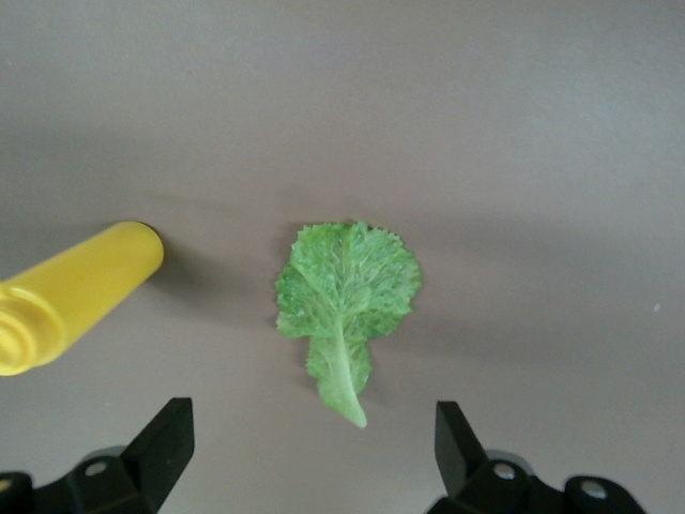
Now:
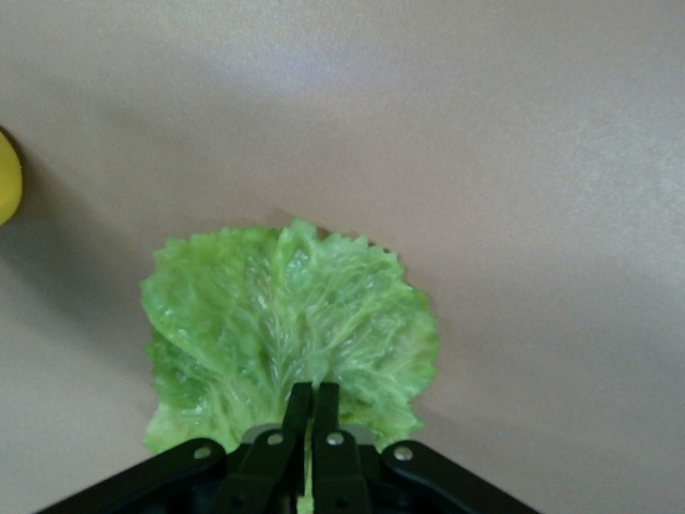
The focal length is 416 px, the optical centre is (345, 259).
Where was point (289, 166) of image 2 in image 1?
[289, 208]
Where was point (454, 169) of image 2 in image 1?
[360, 192]
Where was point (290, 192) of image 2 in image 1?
[292, 219]
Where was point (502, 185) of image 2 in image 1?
[382, 194]
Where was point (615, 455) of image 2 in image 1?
[466, 296]
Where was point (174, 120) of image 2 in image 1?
[231, 201]
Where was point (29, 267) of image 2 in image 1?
[171, 287]
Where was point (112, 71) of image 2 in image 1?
[197, 186]
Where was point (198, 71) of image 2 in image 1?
[237, 177]
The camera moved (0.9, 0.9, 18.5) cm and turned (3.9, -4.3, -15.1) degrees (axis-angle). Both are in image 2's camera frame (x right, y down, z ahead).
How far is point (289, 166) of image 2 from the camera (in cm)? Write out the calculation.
Match in image 1: (289, 208)
Lens distortion: small
Corrected for the turn = (289, 208) rotated by (-3.9, 4.3, 15.1) degrees = (332, 228)
Parallax in y = 228 - 166 = 62 px
Pixels from centre = 228 - 259 = -31 px
Depth = (focal length * move down - pixels from centre * move ahead) / parallax = (416 * 0.9 - (-31) * 18.5) / 62 = (374.4 - (-573.5)) / 62 = 947.9 / 62 = 15.3 cm
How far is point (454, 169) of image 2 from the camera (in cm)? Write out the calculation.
Match in image 1: (360, 192)
Lens distortion: small
Corrected for the turn = (360, 192) rotated by (-3.9, 4.3, 15.1) degrees = (404, 230)
Parallax in y = 230 - 169 = 61 px
Pixels from centre = 230 - 259 = -29 px
Depth = (focal length * move down - pixels from centre * move ahead) / parallax = (416 * 0.9 - (-29) * 18.5) / 61 = (374.4 - (-536.5)) / 61 = 910.9 / 61 = 14.9 cm
